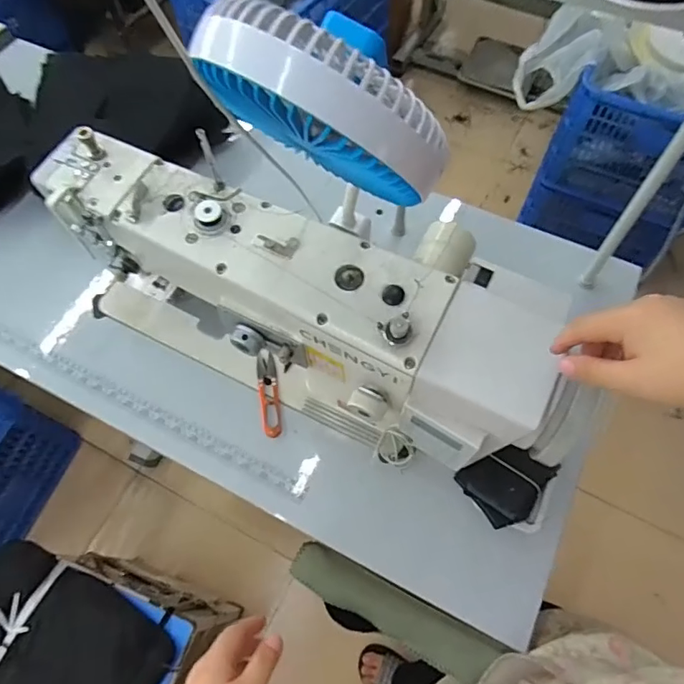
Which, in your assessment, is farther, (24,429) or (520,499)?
(24,429)

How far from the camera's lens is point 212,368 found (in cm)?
66.7

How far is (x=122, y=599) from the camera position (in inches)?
31.64

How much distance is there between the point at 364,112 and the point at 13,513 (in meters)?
1.377

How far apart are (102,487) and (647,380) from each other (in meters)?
1.346

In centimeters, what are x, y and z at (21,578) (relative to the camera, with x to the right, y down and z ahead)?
(-51.8, 38.3, 80.6)

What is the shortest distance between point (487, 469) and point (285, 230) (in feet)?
1.131

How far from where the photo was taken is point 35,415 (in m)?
1.220

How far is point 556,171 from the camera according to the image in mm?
1320

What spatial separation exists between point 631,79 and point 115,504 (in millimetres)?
1631

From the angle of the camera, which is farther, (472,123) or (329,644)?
(472,123)

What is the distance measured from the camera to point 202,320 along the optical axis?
0.700m

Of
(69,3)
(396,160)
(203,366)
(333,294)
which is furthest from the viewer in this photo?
(69,3)

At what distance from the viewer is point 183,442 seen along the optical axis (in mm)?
628

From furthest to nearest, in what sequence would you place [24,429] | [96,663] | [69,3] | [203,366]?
[69,3], [24,429], [96,663], [203,366]

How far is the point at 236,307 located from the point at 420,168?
0.943 feet

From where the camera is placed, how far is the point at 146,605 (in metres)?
0.809

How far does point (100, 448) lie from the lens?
134.6cm

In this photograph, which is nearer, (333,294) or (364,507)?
(333,294)

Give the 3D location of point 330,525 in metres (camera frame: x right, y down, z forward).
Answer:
(-0.014, 0.218, 0.593)

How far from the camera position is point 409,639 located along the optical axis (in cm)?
55.2

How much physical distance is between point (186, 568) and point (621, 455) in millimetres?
1339

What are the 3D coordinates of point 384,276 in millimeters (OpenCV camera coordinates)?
(39, -61, 462)
